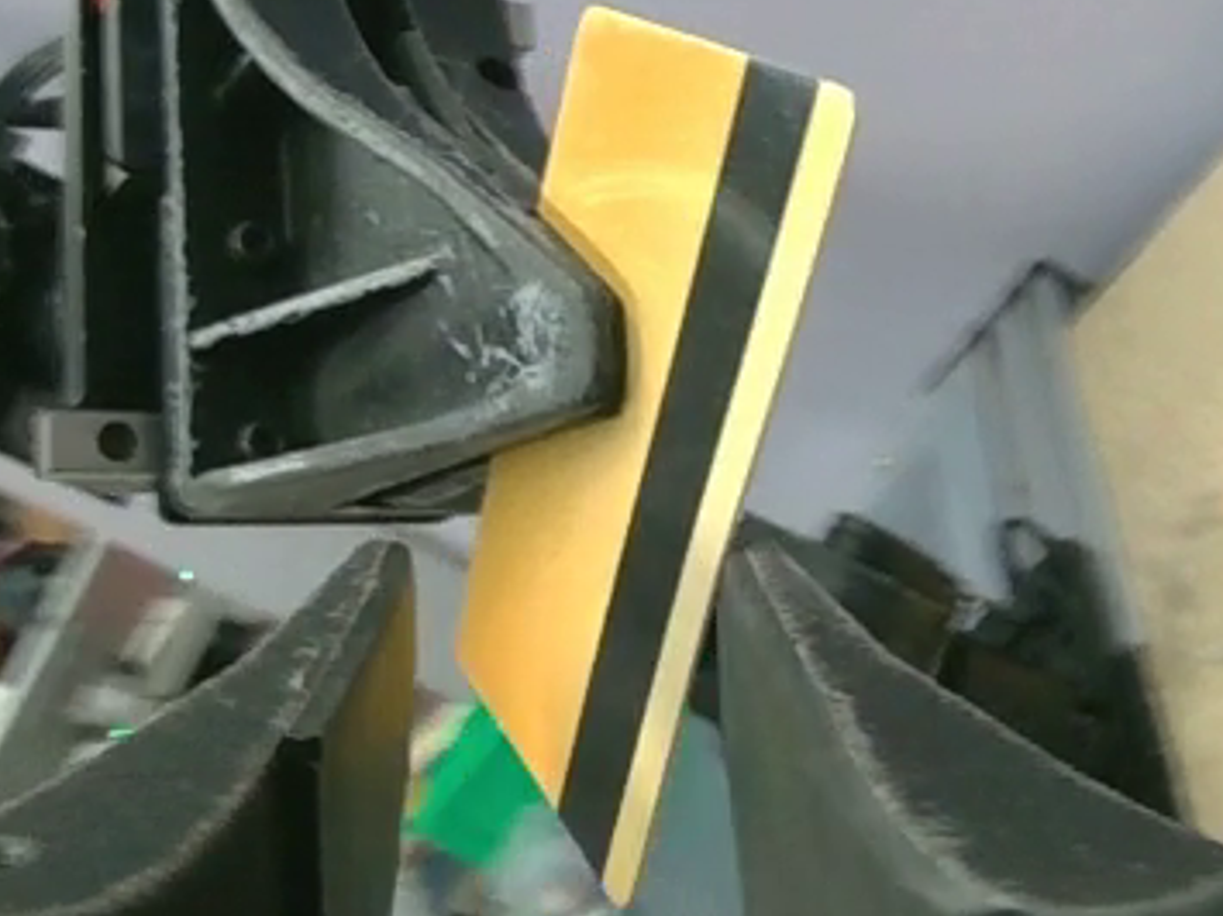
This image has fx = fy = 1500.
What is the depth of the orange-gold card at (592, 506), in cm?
16.4
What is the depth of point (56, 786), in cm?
8.7
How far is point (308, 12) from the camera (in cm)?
21.5
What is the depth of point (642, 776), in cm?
15.1
